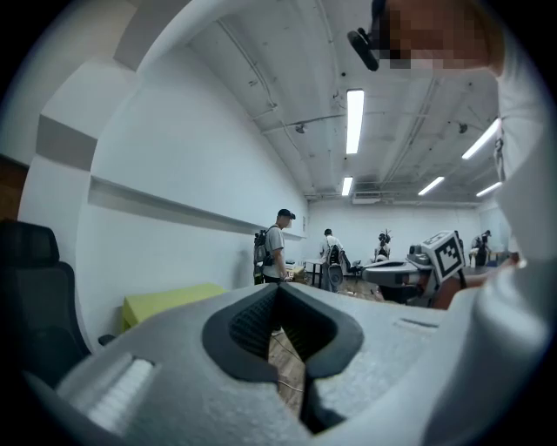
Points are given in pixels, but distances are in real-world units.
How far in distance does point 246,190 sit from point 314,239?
166.89 inches

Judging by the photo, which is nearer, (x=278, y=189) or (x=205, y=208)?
(x=205, y=208)

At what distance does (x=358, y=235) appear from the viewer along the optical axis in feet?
15.319

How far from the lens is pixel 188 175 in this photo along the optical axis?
93.1 cm

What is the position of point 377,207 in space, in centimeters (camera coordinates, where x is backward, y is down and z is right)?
(-453.2, -56.3, 393.3)

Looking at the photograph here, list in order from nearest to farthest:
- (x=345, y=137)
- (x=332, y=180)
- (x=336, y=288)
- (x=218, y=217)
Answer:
1. (x=218, y=217)
2. (x=345, y=137)
3. (x=336, y=288)
4. (x=332, y=180)

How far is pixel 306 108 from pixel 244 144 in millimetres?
1137

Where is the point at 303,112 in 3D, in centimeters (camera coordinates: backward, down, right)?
(-172.9, -174.5, 38.9)

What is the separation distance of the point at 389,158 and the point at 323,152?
185.2 cm

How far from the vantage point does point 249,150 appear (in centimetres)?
171.5

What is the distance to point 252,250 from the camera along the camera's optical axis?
6.740ft

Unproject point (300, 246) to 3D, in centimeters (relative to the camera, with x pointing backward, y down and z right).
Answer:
(-477.0, 93.2, 80.4)

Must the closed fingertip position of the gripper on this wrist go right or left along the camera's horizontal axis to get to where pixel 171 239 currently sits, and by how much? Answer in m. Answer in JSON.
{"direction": "left", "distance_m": 0.922}

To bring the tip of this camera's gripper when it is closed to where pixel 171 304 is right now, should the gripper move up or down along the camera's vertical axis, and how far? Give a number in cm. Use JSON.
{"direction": "down", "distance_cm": 49.6}

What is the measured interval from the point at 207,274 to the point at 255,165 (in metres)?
1.591

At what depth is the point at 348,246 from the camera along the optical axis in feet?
15.571

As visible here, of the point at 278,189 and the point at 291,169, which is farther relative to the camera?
the point at 291,169

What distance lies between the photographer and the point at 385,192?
150.02 inches

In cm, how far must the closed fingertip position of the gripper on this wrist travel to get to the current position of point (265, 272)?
153.8

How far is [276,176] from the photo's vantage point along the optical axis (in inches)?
101.19

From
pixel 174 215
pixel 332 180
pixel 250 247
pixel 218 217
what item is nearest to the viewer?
pixel 174 215

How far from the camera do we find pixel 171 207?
93.2cm

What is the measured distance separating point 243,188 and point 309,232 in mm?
4272

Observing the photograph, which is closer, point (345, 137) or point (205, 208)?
point (205, 208)

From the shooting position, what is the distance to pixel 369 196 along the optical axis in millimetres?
4153

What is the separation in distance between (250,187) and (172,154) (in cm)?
107.0

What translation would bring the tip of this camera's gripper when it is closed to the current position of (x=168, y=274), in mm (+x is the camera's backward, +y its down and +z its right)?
(-767, 397, -946)
